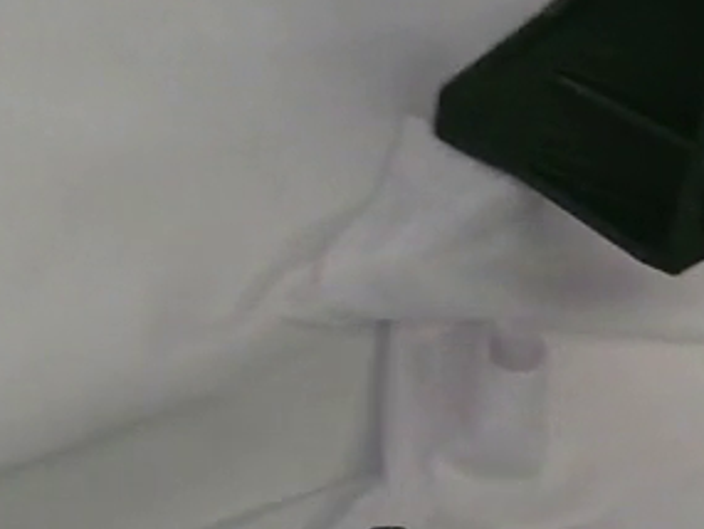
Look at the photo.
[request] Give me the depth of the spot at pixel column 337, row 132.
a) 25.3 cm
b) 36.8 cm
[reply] a
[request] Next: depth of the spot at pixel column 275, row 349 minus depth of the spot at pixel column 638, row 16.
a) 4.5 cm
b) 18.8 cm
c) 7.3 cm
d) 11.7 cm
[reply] a
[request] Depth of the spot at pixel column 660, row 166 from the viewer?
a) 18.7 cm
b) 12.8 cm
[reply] a
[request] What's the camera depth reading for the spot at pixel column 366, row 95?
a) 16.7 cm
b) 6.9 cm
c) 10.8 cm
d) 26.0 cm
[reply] d
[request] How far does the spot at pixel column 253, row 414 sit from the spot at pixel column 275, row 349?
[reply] 1.6 cm
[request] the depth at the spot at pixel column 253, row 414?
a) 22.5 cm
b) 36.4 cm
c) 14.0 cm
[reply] a
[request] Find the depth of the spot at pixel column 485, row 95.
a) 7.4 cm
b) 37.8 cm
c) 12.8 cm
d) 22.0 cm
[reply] d
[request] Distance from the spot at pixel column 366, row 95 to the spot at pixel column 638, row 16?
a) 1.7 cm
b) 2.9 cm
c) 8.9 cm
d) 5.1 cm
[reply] c
